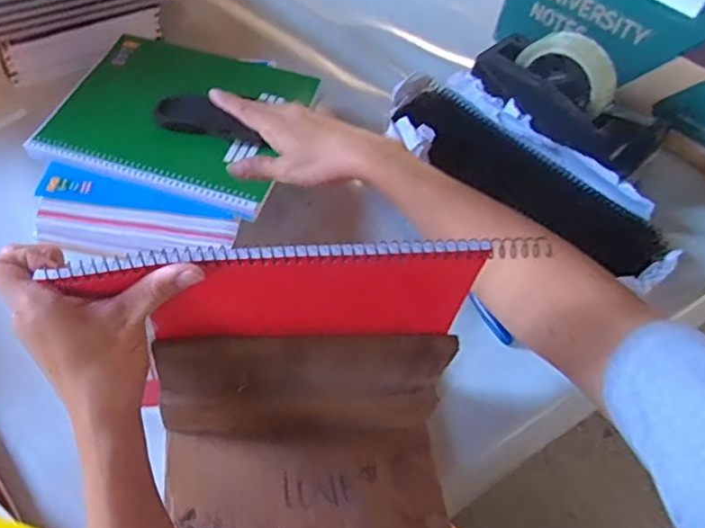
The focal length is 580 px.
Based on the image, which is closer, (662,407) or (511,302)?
(662,407)

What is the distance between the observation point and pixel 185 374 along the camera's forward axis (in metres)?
0.399

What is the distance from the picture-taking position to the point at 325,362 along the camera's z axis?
0.419m

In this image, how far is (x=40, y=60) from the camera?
2.166ft

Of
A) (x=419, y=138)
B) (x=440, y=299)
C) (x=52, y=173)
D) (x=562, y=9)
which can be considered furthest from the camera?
(x=562, y=9)

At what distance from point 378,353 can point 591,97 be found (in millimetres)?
387

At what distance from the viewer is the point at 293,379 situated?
16.77 inches

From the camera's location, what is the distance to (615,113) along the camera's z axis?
0.642m

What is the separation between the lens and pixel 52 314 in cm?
27.8

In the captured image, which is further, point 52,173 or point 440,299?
point 52,173

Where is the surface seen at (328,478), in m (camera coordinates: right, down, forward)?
(-0.022, 0.161, 0.442)

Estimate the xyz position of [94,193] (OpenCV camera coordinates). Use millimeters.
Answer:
(-251, -68, 522)

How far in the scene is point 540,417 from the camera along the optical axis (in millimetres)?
500

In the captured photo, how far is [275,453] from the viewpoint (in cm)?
44.6

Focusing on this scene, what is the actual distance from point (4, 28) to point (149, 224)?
1.132 feet

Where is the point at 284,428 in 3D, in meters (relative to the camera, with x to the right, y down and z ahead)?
(-0.056, 0.128, 0.450)

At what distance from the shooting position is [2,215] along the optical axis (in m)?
0.544

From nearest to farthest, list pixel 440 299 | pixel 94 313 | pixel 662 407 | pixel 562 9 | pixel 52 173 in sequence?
pixel 94 313, pixel 662 407, pixel 440 299, pixel 52 173, pixel 562 9

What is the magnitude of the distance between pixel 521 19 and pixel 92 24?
547 mm

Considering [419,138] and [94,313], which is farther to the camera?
[419,138]

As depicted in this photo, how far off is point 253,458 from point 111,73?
445 millimetres

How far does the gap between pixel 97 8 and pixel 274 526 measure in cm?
62.7

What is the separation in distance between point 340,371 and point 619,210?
379 mm
